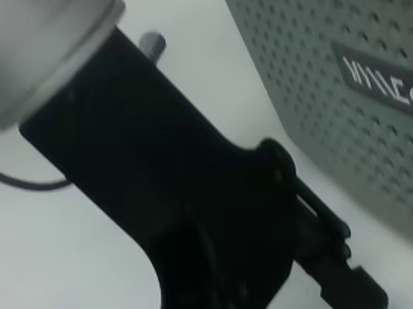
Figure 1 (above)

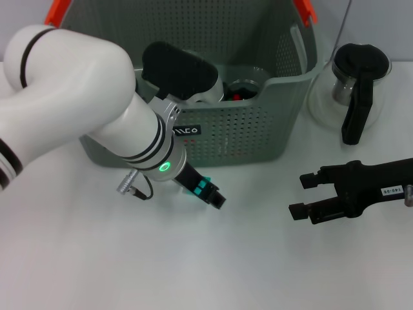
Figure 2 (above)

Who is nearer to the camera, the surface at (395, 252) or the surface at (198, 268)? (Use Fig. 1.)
surface at (198, 268)
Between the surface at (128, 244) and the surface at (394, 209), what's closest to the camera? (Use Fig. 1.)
surface at (394, 209)
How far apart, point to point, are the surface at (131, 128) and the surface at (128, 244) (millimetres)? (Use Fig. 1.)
211
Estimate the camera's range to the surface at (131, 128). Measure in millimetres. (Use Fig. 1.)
265
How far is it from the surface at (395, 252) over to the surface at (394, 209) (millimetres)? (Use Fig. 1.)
23
